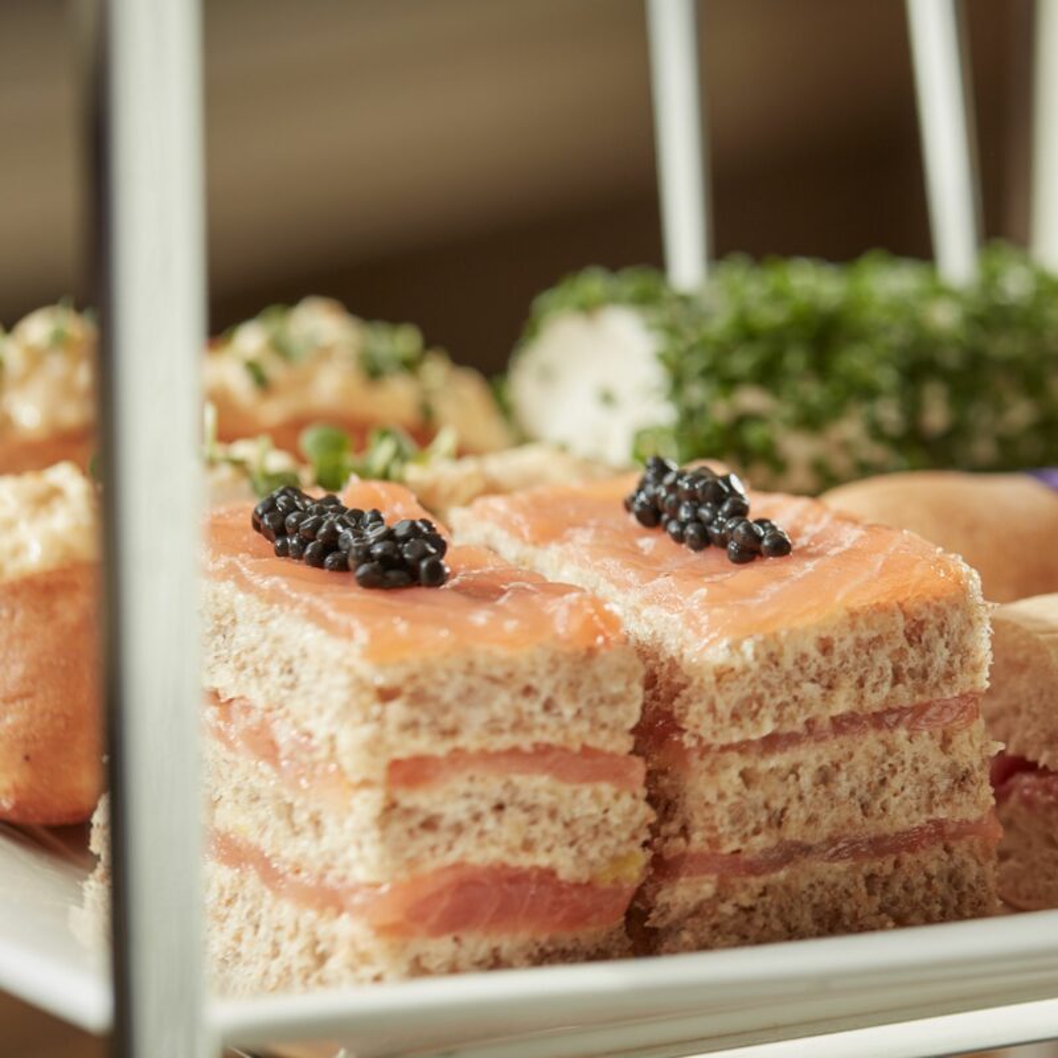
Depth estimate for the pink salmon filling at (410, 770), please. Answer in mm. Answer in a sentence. The pink salmon filling at (410, 770) has a depth from the camera of 270 mm.
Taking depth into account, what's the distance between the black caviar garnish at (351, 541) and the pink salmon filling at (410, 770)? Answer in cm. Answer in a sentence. The black caviar garnish at (351, 541) and the pink salmon filling at (410, 770) are 4 cm apart.
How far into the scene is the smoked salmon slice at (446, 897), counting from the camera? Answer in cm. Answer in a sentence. The smoked salmon slice at (446, 897) is at a depth of 27 cm.
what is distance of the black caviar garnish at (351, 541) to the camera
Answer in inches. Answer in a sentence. The black caviar garnish at (351, 541) sits 12 in from the camera.
